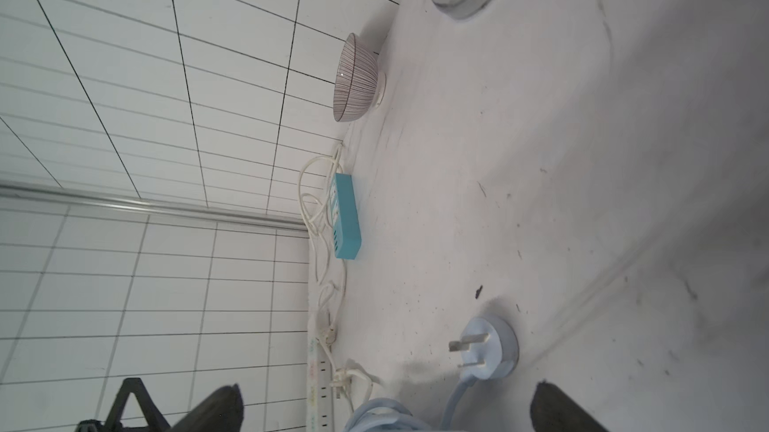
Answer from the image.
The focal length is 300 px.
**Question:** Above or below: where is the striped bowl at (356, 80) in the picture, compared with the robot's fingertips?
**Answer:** Above.

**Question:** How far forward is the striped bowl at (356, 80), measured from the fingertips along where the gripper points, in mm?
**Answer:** 378 mm.

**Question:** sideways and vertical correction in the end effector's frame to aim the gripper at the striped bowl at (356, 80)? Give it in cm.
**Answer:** Left by 4.1 cm, then up by 7.9 cm.

